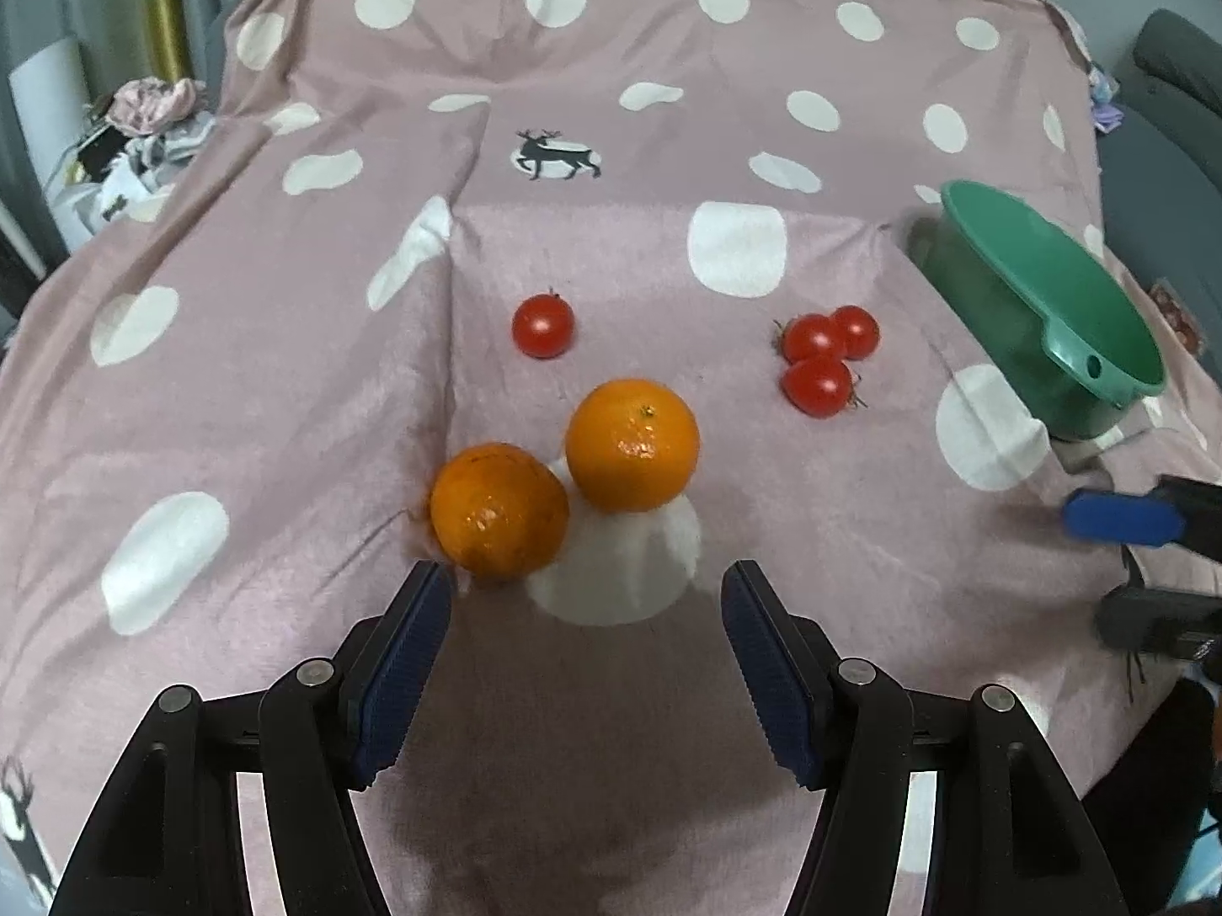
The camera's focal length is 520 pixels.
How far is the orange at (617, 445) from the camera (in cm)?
17.1
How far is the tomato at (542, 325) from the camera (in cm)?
23.1
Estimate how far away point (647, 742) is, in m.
0.133
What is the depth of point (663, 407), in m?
0.166
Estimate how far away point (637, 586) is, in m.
0.168
